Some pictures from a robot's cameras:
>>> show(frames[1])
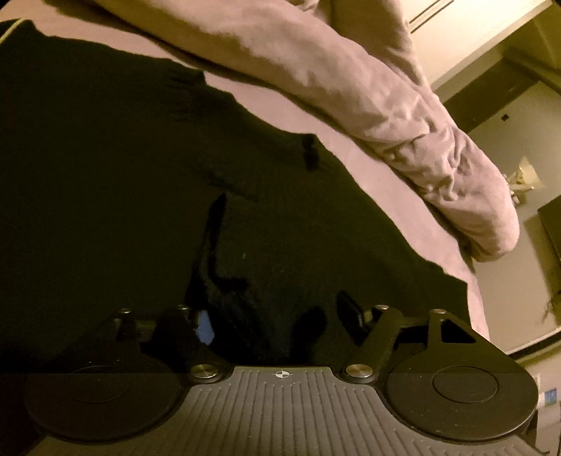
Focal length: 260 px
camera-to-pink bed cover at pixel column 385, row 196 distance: 37.5 cm.
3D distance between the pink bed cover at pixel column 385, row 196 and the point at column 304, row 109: 17.5 cm.
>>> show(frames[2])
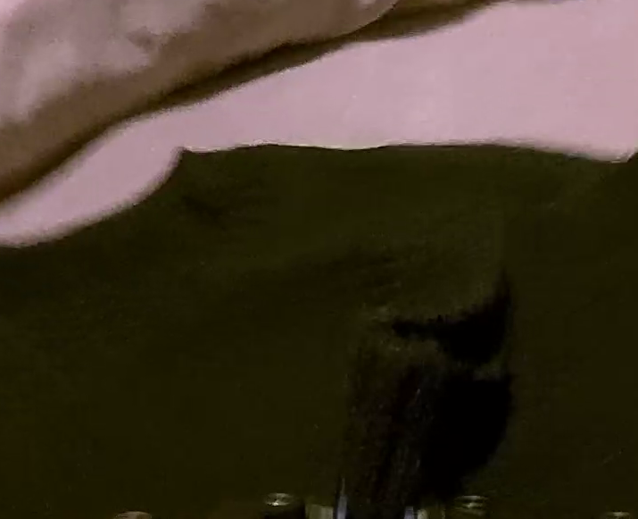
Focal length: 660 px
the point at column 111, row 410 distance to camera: 20.9 cm.
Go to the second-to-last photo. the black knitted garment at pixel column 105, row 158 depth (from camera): 13.5 cm.
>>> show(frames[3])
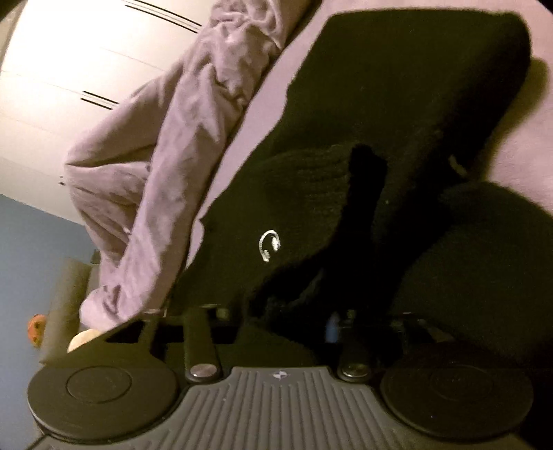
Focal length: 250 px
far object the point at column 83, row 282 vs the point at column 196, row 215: The point at column 83, row 282.
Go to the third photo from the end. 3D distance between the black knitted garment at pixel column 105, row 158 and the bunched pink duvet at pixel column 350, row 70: 32.6 cm.
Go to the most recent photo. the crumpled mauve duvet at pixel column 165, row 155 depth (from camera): 43.9 cm.
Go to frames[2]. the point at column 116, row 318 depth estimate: 24.3 cm.
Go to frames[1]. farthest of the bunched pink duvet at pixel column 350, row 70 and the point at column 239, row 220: The bunched pink duvet at pixel column 350, row 70.
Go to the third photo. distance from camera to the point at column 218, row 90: 40.0 cm.
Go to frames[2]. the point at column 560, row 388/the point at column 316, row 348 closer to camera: The point at column 560, row 388.
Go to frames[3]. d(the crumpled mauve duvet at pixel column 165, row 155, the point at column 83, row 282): 155.9 cm.
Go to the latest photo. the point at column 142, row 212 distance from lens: 49.2 cm.
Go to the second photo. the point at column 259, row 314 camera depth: 22.3 cm.
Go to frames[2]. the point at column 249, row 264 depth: 24.3 cm.
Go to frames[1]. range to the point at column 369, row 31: 40.2 cm.
